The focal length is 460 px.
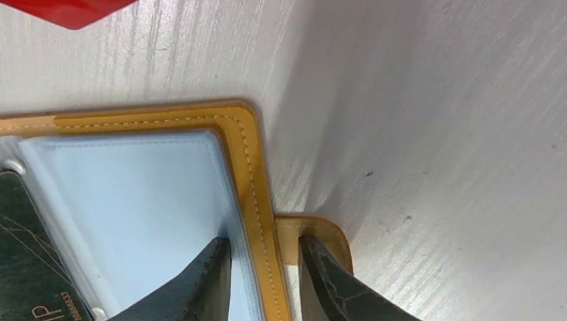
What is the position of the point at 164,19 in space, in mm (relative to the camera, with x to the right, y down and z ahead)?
(-30, -35, 116)

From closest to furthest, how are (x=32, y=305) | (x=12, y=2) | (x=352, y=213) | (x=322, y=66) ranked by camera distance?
(x=12, y=2), (x=322, y=66), (x=352, y=213), (x=32, y=305)

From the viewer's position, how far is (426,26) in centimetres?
11.0

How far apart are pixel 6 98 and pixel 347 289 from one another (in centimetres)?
11.2

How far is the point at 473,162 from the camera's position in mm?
129

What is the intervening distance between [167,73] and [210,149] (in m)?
0.024

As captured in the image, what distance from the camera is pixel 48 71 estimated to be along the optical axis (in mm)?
127

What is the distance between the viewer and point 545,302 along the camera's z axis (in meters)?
0.156

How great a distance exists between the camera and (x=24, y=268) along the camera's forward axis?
158 mm

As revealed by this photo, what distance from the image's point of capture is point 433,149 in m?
0.128

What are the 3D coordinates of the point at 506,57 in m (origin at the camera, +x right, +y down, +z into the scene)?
(0.052, -0.024, 0.112)

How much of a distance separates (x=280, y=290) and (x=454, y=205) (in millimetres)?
67

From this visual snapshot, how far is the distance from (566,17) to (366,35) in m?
0.043

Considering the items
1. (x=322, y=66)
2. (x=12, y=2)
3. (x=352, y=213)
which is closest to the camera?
(x=12, y=2)

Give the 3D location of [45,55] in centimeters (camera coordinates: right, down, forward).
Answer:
(-6.5, -2.8, 12.5)

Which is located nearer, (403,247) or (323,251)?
(323,251)

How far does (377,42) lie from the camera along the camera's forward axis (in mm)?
113

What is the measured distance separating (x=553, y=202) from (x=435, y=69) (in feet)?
0.182

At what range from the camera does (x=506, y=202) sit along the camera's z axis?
0.135 meters

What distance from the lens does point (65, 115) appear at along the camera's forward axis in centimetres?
13.4

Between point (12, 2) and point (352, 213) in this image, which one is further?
point (352, 213)

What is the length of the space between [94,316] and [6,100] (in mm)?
93
